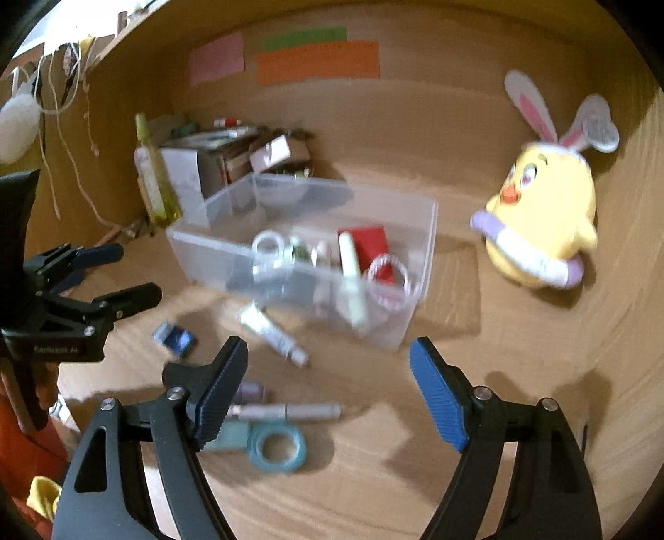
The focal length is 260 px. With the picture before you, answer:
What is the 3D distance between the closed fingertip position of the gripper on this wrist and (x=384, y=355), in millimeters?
98

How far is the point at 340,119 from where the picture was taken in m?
0.35

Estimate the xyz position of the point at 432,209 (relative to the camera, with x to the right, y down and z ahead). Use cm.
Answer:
(11.8, -7.5, 26.3)

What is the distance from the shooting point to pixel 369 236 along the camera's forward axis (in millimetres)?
289

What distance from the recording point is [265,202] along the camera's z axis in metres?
0.36

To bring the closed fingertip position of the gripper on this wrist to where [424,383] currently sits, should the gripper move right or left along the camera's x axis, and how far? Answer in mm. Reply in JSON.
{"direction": "right", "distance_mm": 39}

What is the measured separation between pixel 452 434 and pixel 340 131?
1.343 ft

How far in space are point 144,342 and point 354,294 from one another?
8.92 inches

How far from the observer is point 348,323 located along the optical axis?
21.2cm

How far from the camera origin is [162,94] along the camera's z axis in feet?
1.24

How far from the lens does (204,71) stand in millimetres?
347

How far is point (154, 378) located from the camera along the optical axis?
18.8 cm

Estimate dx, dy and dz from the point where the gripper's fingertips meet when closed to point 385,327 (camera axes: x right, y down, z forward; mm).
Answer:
(45, 4, 67)

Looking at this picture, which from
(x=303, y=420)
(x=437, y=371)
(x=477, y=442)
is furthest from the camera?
(x=303, y=420)

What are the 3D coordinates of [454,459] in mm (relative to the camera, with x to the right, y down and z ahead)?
(92, 133, 133)

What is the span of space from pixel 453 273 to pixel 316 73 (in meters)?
0.35

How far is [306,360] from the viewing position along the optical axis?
0.20 m

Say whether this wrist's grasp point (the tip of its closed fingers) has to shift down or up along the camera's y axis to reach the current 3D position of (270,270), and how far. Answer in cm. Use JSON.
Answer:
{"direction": "up", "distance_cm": 4.1}

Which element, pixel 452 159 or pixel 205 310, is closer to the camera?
pixel 205 310

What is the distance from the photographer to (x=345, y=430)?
0.529 ft

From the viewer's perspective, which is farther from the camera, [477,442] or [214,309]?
[214,309]

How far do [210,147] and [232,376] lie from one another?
343 mm

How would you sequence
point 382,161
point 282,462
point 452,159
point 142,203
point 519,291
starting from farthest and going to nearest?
point 142,203
point 382,161
point 452,159
point 519,291
point 282,462

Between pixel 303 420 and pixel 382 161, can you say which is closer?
pixel 303 420

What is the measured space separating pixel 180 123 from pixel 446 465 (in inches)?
26.88

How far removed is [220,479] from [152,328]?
18.0 centimetres

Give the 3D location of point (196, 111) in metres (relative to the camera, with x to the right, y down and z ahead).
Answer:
(-0.279, -0.354, 0.414)
